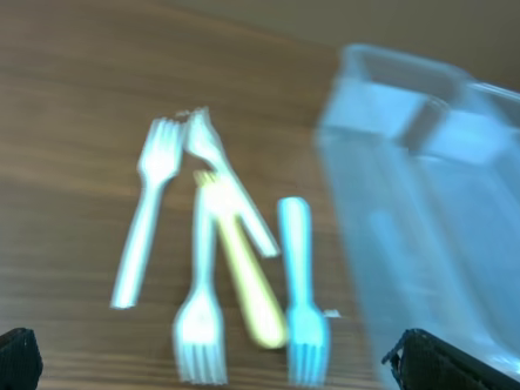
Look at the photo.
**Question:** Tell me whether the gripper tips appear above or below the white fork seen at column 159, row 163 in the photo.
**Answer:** The gripper tips appear below the white fork seen at column 159, row 163 in the photo.

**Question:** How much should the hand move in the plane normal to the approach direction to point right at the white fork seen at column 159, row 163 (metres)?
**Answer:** It's 0.052 metres to the left and 0.033 metres down in the gripper's frame.

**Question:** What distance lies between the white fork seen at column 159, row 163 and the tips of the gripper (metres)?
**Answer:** I estimate 0.245 metres.

